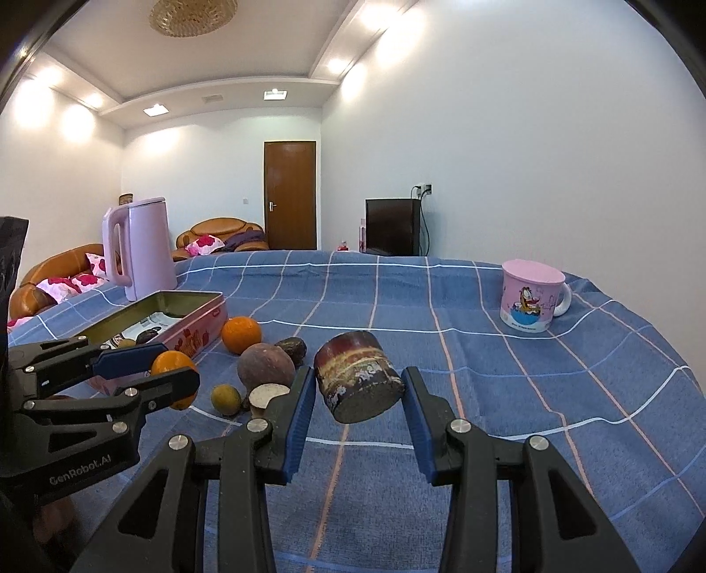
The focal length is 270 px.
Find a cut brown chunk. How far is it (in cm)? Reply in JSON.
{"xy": [358, 381], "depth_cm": 10.0}
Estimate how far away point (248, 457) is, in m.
0.062
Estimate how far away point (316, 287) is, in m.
0.468
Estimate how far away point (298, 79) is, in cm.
266.7
